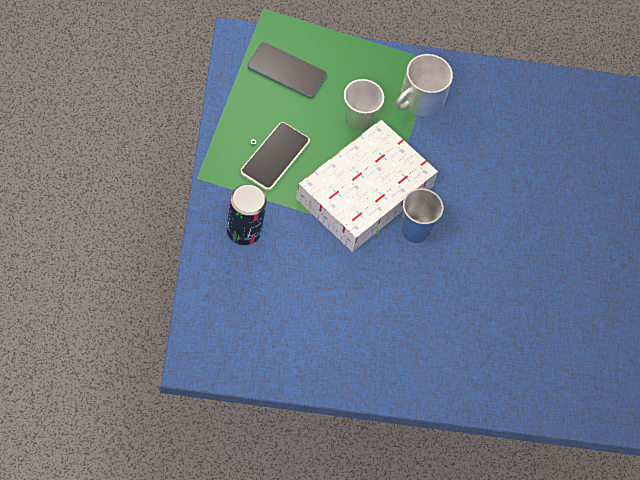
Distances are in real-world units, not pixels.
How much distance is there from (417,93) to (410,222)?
0.977 ft

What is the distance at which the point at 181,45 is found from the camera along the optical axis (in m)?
4.380

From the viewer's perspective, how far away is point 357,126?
357.5 centimetres

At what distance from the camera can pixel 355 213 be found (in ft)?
11.264

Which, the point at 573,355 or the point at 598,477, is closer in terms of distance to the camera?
the point at 573,355

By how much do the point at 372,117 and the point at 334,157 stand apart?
12.5cm

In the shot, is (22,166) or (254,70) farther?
(22,166)

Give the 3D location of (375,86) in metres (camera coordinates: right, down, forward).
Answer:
(0.108, -0.297, 3.555)

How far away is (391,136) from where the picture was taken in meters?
3.526

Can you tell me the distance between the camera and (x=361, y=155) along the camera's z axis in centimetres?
349.7

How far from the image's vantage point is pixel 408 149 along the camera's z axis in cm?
351.6

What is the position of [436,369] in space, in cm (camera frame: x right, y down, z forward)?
(21.3, 23.7, 335.7)

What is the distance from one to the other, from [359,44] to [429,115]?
0.695ft

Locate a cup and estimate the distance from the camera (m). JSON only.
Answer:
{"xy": [362, 103], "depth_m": 3.604}

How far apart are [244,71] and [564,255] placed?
726 millimetres

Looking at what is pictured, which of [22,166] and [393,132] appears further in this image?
[22,166]

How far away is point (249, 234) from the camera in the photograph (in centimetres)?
340.0

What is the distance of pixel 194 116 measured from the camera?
14.063ft
